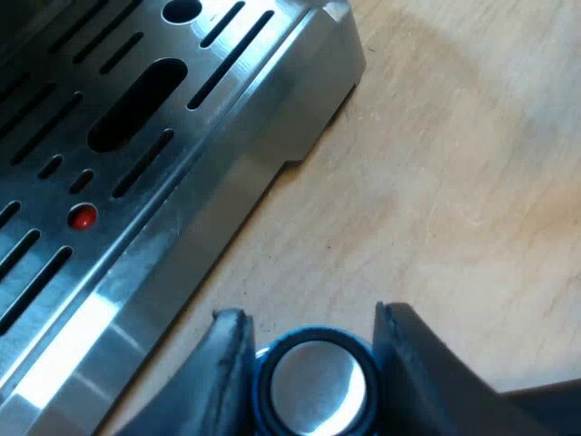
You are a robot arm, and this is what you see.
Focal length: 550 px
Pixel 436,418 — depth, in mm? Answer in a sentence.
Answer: As far as I can tell, pixel 436,418 is 79 mm from the camera.
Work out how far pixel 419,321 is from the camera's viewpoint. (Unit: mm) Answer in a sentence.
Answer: In this image, the depth of pixel 419,321 is roughly 108 mm.
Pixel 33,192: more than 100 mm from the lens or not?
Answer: Yes
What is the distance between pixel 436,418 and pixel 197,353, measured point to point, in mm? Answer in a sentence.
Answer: Pixel 436,418 and pixel 197,353 sit about 42 mm from each other.
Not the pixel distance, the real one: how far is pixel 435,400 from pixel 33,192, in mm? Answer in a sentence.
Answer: The straight-line distance between pixel 435,400 and pixel 33,192 is 155 mm.
